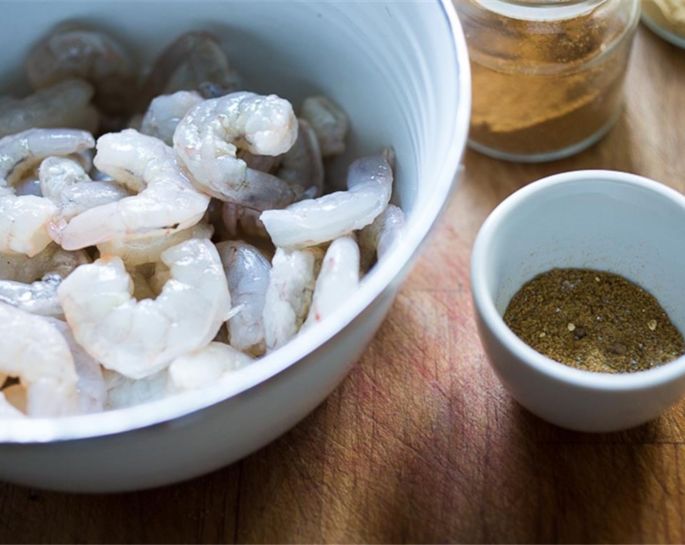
**How far should the jaws open to grab the raw peeled shrimp seen at (147, 318) in cm? No need to be exact.**
About 5cm

